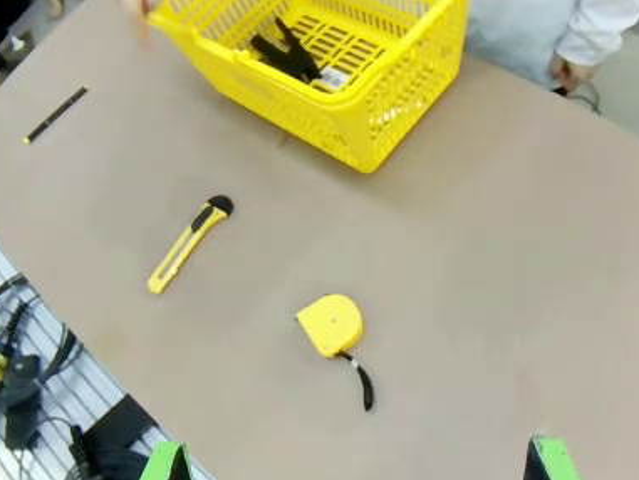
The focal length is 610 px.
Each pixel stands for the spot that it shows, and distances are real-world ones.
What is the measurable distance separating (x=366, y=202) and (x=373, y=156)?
5.8cm

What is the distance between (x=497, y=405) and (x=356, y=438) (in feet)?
0.472

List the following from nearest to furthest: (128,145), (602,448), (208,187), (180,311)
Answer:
(602,448) → (180,311) → (208,187) → (128,145)

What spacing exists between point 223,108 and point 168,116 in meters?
0.087

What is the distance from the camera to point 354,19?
811 millimetres

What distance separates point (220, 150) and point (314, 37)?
0.211m

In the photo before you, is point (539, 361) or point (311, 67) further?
point (311, 67)

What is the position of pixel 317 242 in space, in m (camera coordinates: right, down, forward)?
(-0.002, 0.003, 0.693)

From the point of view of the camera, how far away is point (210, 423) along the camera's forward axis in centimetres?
62.8

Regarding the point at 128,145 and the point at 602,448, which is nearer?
the point at 602,448

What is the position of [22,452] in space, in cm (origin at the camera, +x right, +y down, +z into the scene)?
(-46.4, 32.2, 82.9)

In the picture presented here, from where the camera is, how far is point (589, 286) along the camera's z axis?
59.1 cm

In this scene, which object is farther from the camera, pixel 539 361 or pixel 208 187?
pixel 208 187

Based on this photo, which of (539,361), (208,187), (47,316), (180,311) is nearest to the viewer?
(539,361)

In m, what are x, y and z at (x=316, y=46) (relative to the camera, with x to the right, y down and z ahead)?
(-0.006, -0.270, 0.823)

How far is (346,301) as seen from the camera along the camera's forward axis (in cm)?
62.8

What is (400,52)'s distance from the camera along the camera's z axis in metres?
0.540

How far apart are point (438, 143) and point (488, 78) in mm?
119

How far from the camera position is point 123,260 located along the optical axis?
753mm

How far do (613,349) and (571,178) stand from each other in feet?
0.666

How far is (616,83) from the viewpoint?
5.914ft

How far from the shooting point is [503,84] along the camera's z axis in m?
0.726

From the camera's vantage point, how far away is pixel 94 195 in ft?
2.676
